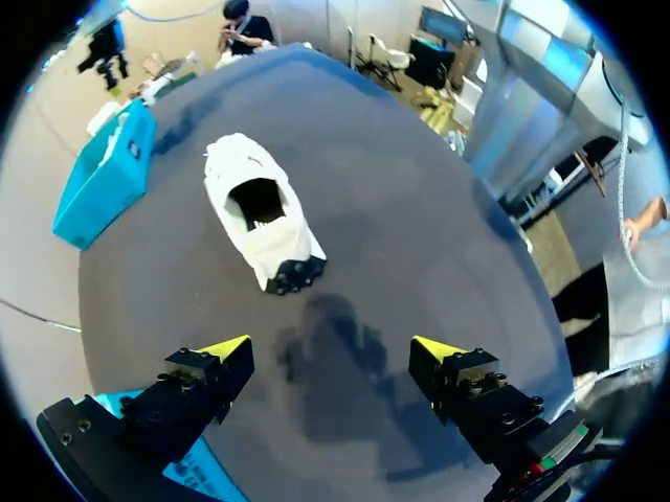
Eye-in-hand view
The distance of the shoe near (262,208) from the point at (249,425) is about 297 mm.
The distance of the point at (376,295) from the point at (243,117) is about 485 mm.
The distance of the point at (281,313) from the point at (484,298) is about 296 mm.
The distance of the point at (364,128) from the point at (280,254) is about 341 mm.
The shoe near (262,208) sits 282 mm from the camera.
The depth of the point at (364,128) is 393 mm.
The camera sees the point at (376,295) at a depth of 281 mm.
Relative to the camera, the point at (249,425) sits at a depth of 216 mm.
